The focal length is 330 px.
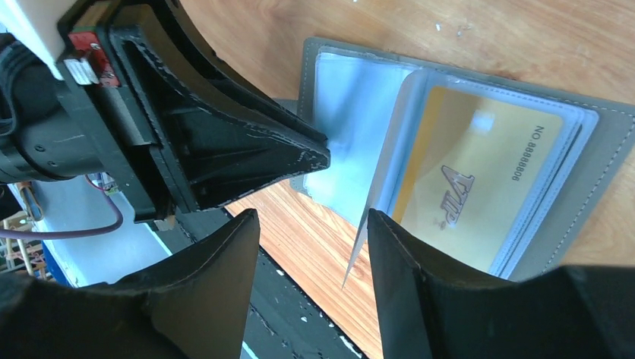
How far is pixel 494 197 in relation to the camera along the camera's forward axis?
0.16 meters

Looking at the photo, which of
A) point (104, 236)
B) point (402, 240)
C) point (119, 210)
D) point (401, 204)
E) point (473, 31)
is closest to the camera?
point (402, 240)

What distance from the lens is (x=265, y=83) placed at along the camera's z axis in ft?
0.75

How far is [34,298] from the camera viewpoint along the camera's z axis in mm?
34

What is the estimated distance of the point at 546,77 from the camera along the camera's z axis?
13.7cm

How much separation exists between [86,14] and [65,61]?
2.1cm

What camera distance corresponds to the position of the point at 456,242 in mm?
179

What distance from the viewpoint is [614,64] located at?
0.407ft

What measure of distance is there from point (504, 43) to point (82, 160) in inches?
7.54

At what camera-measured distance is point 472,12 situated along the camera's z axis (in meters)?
0.14

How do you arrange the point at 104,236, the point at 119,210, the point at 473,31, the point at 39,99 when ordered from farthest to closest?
the point at 104,236 > the point at 119,210 > the point at 473,31 > the point at 39,99

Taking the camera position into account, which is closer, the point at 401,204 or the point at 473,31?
the point at 473,31

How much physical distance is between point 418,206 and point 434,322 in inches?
5.01

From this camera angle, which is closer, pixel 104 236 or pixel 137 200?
pixel 137 200

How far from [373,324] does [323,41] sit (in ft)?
0.64

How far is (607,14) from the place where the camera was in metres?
0.12

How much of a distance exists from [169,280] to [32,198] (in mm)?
863

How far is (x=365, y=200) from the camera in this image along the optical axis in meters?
0.20

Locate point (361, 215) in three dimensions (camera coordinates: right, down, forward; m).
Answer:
(0.028, 0.023, 0.208)

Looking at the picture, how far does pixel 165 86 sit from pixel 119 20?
0.085ft

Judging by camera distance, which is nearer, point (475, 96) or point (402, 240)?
point (402, 240)

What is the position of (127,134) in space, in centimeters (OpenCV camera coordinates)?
(-7.5, -1.8, 12.7)

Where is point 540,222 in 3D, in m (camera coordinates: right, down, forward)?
(0.104, 0.020, 0.152)
